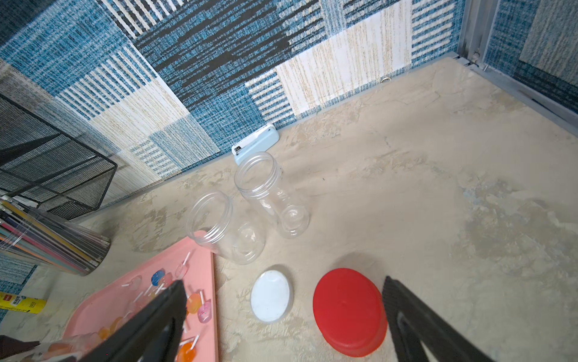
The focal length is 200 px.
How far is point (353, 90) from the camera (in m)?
0.46
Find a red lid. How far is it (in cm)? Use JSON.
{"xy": [347, 310], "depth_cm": 19.5}
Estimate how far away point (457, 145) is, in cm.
27.6
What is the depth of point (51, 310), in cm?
42.9
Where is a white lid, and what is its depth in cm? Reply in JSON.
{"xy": [270, 296], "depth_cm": 25.1}
